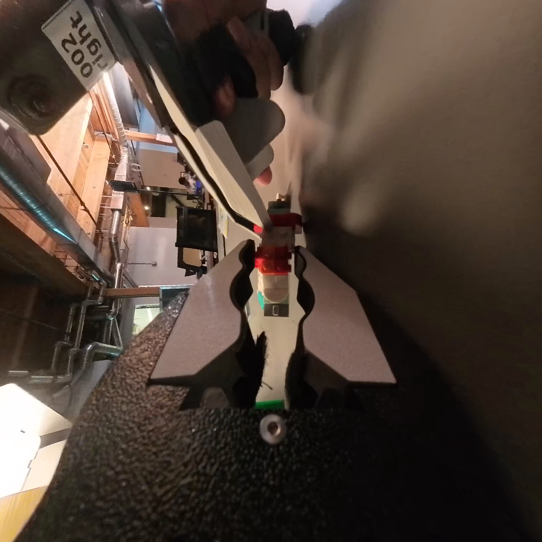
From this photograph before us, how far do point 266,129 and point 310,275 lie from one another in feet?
0.32

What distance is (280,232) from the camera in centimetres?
14.1

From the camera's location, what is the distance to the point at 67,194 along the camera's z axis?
407.9 centimetres

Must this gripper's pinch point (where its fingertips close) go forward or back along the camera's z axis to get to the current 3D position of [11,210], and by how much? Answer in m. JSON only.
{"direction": "forward", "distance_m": 2.673}

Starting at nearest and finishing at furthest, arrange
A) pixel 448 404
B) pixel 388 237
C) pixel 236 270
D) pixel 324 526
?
pixel 324 526 < pixel 448 404 < pixel 388 237 < pixel 236 270

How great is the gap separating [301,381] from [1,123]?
3.65 metres

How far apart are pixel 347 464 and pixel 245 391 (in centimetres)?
16.7

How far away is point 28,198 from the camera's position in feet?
8.70

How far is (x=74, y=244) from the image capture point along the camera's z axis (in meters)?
3.62

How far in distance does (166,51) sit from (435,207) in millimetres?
136

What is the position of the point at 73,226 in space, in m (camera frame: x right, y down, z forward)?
(-3.031, -0.686, 3.486)

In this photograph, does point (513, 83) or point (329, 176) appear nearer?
point (513, 83)

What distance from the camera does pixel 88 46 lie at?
0.14 m

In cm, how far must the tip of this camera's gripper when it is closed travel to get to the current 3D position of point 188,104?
8.8

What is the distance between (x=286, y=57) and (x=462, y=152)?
16.8 centimetres

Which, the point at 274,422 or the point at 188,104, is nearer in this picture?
the point at 274,422

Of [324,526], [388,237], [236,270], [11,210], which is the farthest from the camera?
[11,210]

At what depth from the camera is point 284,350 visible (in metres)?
0.19

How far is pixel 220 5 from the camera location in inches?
5.24

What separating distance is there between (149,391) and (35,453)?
0.79 metres

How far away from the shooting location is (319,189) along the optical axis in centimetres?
13.5

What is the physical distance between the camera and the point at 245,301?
0.361 feet

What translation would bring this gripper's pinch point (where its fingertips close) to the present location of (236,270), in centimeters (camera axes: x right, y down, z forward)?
(-1.6, 1.5, -4.4)

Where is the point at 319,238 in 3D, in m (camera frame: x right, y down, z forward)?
(0.029, -0.020, 0.136)

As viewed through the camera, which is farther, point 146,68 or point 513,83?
point 146,68

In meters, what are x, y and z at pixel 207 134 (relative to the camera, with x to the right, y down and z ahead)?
(-0.033, -0.070, 0.117)

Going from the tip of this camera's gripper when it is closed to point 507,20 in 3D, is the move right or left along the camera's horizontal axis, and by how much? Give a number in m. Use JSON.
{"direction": "right", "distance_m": 0.056}
